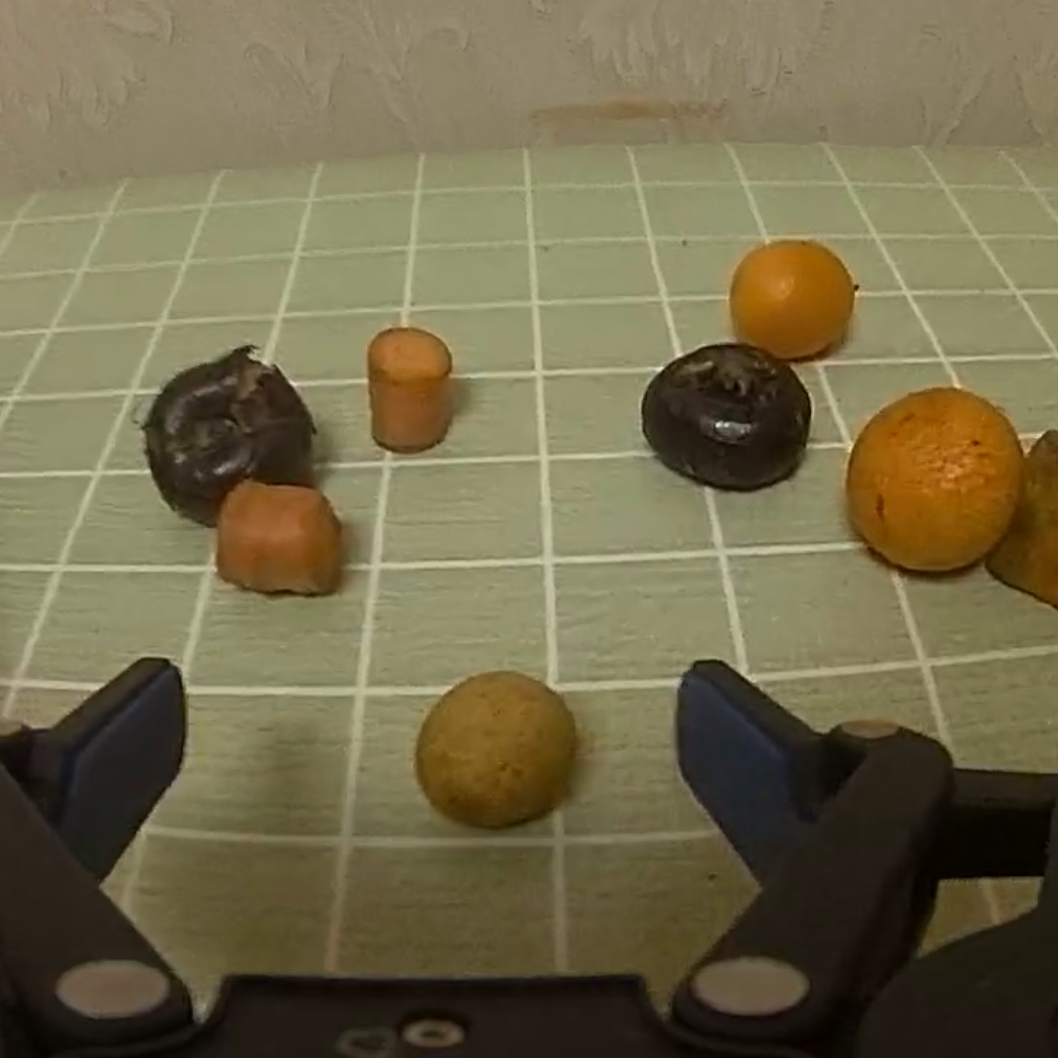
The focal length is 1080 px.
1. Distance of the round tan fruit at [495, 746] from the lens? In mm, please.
167 mm
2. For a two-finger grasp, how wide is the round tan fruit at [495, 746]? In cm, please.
2.7 cm
